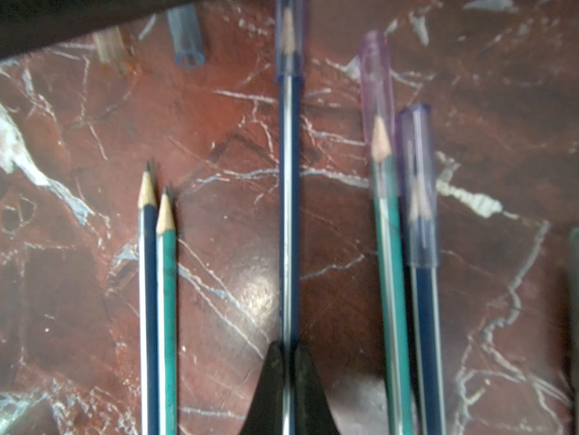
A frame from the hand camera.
is the point at [208, 225] further away than 1.6 inches from cam
[A] No [B] Yes
Answer: [B] Yes
Report the depth value at the dark blue pencil located at [290, 194].
[A] 5.8 inches [B] 3.5 inches
Answer: [B] 3.5 inches
how far is the dark blue pencil located at [290, 194] from the point at [208, 225] in real life
[A] 1.4 inches [B] 2.7 inches
Answer: [A] 1.4 inches
camera to the point at [26, 253] distance pls
[A] 9.2 inches [B] 4.8 inches
Answer: [B] 4.8 inches
Could you estimate how far the point at [316, 377] is from the camera?
[A] 1.5 inches [B] 6.1 inches [C] 0.7 inches [D] 3.0 inches
Answer: [D] 3.0 inches
Between the bluish translucent cap located at [289, 55] and the point at [316, 377], what's the distance?
[A] 2.6 inches [B] 3.8 inches
Answer: [B] 3.8 inches
How far away from the viewer does the bluish translucent cap located at [289, 55] sit?
[A] 1.5 inches [B] 0.3 inches [C] 0.7 inches [D] 3.2 inches
Answer: [D] 3.2 inches
